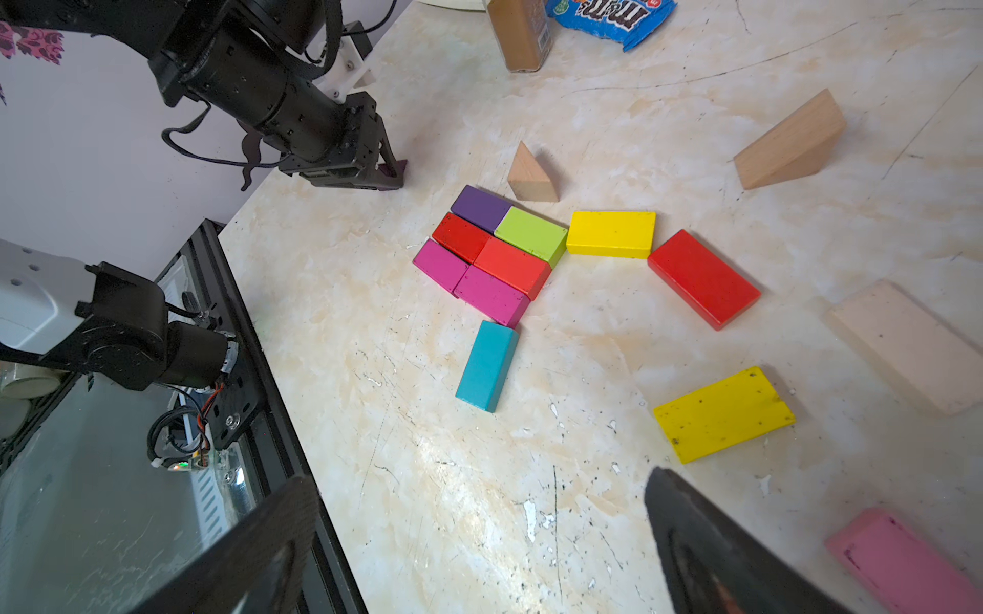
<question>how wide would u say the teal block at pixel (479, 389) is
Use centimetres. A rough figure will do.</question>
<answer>3cm</answer>
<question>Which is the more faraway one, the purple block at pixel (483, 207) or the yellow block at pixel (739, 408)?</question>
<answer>the purple block</answer>
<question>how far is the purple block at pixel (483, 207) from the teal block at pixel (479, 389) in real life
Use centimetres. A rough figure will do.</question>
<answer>16cm</answer>
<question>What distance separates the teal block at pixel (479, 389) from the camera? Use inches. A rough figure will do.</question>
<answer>10in</answer>
